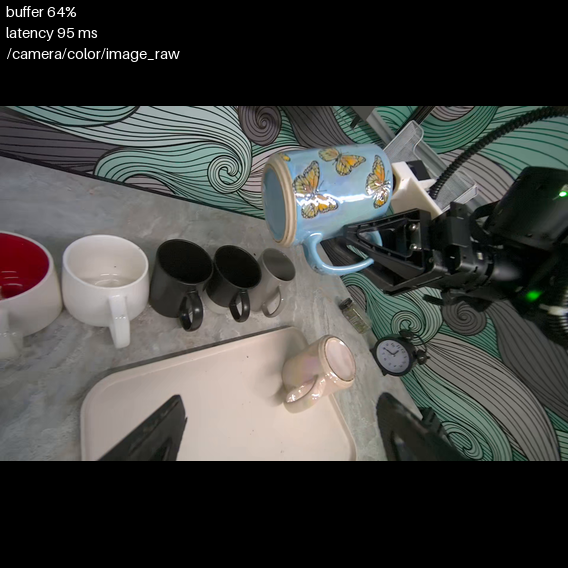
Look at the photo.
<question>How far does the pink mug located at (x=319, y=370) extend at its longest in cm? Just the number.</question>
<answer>13.9</answer>
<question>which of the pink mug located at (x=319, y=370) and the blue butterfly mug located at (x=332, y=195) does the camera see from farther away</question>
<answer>pink mug</answer>
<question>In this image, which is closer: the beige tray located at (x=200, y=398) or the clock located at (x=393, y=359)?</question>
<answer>beige tray</answer>
